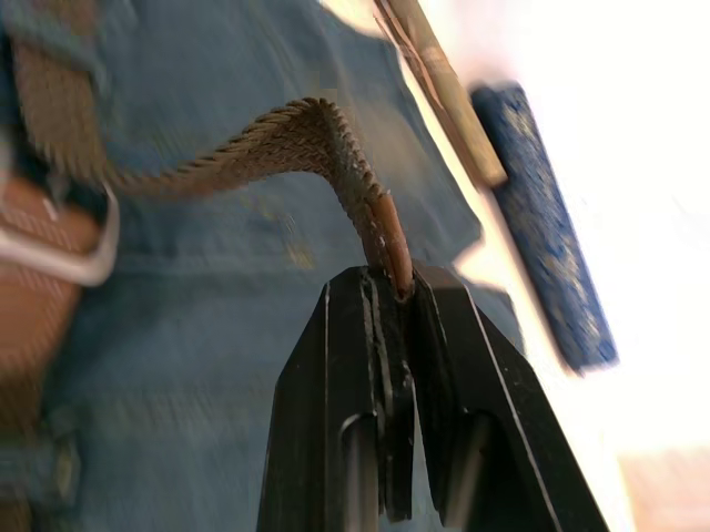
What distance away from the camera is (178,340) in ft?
0.59

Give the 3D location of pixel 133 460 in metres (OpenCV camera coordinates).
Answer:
(-0.077, 0.070, 0.150)

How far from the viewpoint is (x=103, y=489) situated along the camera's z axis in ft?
0.46

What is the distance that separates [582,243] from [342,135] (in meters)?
0.58

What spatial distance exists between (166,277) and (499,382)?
0.534 feet

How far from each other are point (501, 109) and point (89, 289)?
1.847 feet

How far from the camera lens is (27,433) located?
0.12 metres

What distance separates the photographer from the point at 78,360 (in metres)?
0.15

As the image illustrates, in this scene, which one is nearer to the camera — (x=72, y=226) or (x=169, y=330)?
(x=72, y=226)

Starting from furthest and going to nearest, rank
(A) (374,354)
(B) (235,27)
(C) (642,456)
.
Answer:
1. (C) (642,456)
2. (B) (235,27)
3. (A) (374,354)

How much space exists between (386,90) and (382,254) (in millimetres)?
438

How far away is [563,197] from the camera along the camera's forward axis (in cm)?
59.4

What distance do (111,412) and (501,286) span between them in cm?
43.2

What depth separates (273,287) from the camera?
9.03 inches

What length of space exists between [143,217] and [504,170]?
50.9 cm

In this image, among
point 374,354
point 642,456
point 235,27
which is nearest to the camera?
point 374,354

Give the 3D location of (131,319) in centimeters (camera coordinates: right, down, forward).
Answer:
(-8.7, 2.3, 16.9)

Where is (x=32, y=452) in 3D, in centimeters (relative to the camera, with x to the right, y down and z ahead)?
(-9.1, 5.5, 12.2)

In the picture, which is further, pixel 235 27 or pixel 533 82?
pixel 533 82

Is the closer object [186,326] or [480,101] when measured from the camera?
[186,326]

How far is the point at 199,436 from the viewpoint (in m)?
0.17

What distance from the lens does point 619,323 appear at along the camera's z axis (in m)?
0.56

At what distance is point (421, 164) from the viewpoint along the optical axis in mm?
463
